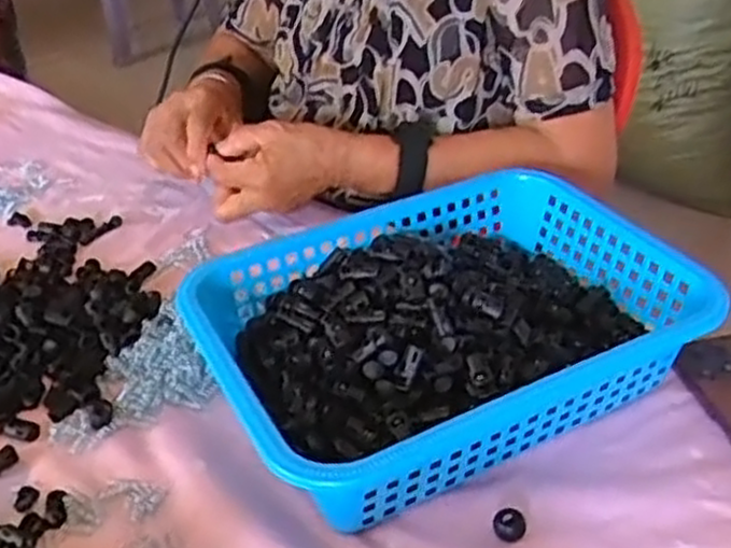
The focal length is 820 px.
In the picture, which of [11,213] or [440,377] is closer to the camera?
[440,377]

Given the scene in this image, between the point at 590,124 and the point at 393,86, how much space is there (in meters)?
0.184

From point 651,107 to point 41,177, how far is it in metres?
1.187

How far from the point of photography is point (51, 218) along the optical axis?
763 millimetres

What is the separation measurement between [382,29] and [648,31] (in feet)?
3.106

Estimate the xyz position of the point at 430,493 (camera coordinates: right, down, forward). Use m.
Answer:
(0.036, 0.123, 0.462)

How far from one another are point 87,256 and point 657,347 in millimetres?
472

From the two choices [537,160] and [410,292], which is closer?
[410,292]

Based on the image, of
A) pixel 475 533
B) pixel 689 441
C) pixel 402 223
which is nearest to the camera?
pixel 475 533

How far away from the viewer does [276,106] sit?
2.779 feet

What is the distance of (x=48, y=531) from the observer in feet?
1.538

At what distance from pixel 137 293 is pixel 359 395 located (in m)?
0.239

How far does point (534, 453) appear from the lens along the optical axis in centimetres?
49.2

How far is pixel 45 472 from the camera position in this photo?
506 mm

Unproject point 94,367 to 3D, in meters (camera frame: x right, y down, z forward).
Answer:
(-0.186, 0.064, 0.573)

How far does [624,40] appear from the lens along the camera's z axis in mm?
762

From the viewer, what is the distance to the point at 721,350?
548 millimetres

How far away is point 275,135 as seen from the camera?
0.690m

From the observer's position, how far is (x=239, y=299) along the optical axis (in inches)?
21.99

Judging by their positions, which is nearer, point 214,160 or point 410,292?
point 410,292

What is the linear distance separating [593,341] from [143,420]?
0.298 metres

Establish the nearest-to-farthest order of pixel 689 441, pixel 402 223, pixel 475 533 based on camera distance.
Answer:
1. pixel 475 533
2. pixel 689 441
3. pixel 402 223

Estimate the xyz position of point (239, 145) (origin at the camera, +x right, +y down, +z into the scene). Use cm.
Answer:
(-10.9, -11.1, 71.0)
